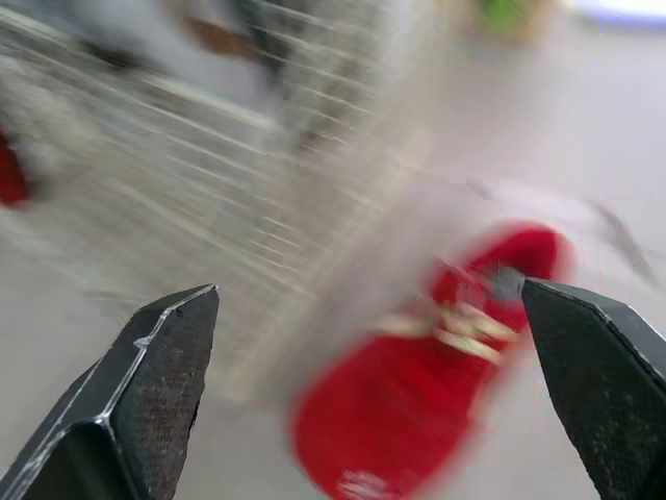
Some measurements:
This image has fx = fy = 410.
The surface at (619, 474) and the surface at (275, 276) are 22.4cm apart.
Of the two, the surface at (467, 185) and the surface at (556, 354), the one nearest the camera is the surface at (556, 354).
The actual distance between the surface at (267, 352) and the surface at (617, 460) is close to 19.9cm.
